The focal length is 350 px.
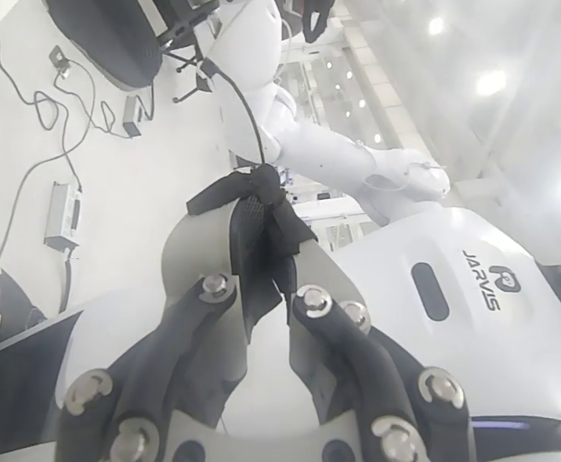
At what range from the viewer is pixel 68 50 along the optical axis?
5.673ft

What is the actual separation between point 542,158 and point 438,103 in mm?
1847

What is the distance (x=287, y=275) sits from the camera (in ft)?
0.35

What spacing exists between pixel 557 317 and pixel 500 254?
82 mm

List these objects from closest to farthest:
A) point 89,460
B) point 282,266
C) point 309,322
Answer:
point 89,460
point 309,322
point 282,266

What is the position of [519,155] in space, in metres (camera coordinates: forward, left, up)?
(4.476, -3.040, 0.985)

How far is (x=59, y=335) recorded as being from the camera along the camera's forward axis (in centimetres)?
61.9

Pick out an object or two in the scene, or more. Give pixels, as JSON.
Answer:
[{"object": "zip tie", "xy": [242, 95]}]

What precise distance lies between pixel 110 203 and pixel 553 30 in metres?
4.77

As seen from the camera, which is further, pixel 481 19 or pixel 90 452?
pixel 481 19

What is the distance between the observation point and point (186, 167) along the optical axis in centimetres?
356.7

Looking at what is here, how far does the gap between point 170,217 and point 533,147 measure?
432.7cm

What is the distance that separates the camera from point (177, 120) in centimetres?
343.5

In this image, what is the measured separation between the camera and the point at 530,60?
4.06 meters

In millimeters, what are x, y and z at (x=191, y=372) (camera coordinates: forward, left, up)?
(78, 20, -31)

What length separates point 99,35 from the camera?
11.8 centimetres

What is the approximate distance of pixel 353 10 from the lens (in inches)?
249.28
